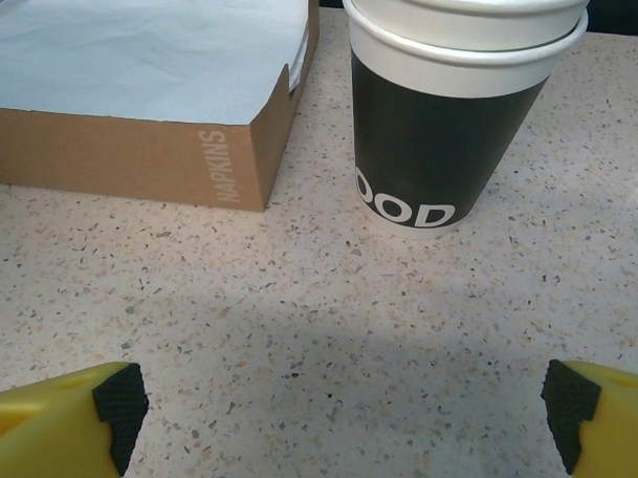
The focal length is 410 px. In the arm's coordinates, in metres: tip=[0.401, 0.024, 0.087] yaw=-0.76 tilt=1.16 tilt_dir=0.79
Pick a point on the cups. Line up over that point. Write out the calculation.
Cups: pixel (451, 111)
Where the gripper would land: (333, 457)
Gap right in the image ≈ 0.038 m
Gap up in the image ≈ 0.090 m
Image right, in the arm's axes = (cos(yaw), sin(yaw)) = (cos(-0.76), sin(-0.76)) = (0.725, -0.689)
Image up, in the arm's axes = (-sin(yaw), cos(yaw)) = (0.689, 0.725)
Move = gap right × image right + gap up × image up = 0.038 × (0.725, -0.689) + 0.090 × (0.689, 0.725) = (0.090, 0.039) m
New position = tip + move = (0.401, 0.024) + (0.090, 0.039) = (0.491, 0.063) m
Length of the move = √(0.090² + 0.039²) = 0.098 m
Lined up before the move (within 0.02 m)? 0.098 ≥ 0.02, so no
